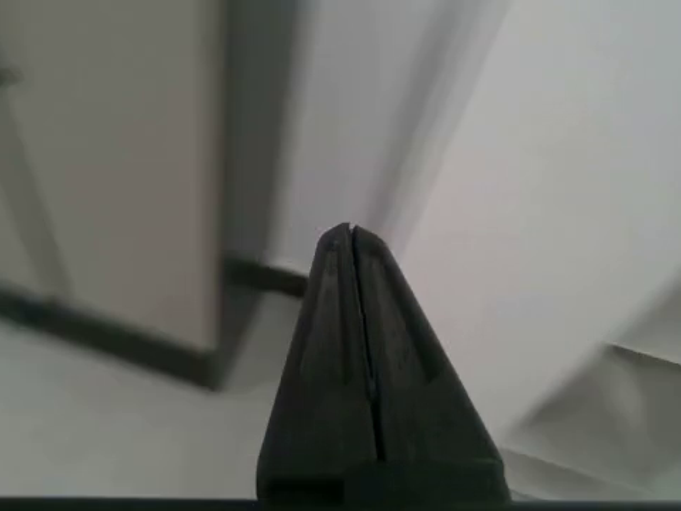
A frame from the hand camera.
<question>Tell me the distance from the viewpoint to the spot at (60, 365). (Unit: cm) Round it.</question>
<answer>~79 cm.</answer>
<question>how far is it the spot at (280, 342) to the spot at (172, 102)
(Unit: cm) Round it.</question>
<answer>~62 cm.</answer>
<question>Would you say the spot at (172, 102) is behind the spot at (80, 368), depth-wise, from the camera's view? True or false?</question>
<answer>False.</answer>
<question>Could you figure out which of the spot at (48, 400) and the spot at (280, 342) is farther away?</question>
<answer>The spot at (280, 342).</answer>
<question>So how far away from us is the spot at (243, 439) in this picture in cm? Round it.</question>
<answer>~78 cm.</answer>
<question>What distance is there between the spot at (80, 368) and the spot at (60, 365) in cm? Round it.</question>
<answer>~4 cm.</answer>
